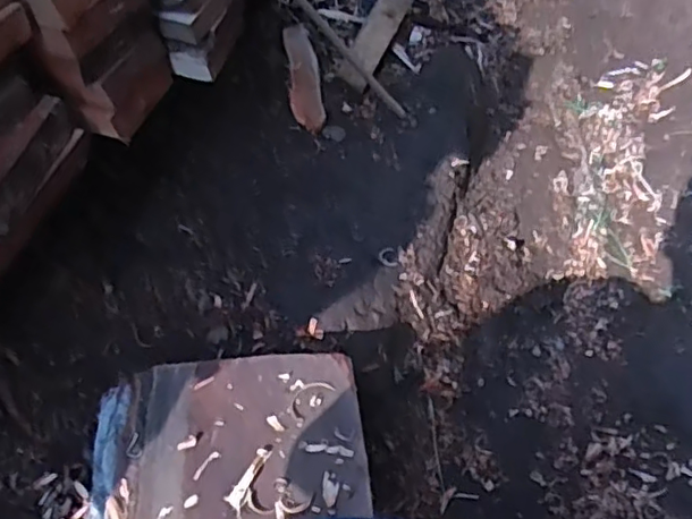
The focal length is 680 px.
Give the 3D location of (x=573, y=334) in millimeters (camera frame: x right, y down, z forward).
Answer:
(350, 116, 1049)

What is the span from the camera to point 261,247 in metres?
1.031

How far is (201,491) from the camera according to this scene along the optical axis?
74.6 cm

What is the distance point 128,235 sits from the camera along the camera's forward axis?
100.5 cm

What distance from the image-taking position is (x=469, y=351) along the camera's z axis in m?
1.032

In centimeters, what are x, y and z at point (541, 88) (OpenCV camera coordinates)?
(38.6, -33.7, 134.6)

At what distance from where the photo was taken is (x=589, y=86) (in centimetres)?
132.9

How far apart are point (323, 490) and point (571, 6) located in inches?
46.80

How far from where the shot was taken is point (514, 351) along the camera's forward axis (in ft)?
3.426

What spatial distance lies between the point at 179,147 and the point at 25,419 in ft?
1.530

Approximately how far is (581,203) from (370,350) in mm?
492

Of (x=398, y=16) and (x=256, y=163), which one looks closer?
(x=256, y=163)

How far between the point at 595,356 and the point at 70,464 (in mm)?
739

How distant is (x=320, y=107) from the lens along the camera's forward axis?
1.175 metres

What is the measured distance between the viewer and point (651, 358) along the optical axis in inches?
38.31

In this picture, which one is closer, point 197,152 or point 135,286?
point 135,286

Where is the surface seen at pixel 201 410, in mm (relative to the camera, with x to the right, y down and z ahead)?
(-168, 176, 791)

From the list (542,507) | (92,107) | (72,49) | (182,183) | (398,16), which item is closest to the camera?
(72,49)

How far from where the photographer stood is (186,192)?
105.9 centimetres

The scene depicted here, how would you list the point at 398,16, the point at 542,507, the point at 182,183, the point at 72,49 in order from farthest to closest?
1. the point at 398,16
2. the point at 182,183
3. the point at 542,507
4. the point at 72,49

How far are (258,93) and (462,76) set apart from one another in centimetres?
37.6

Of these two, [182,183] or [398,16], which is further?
[398,16]

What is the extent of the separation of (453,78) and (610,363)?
57.3cm
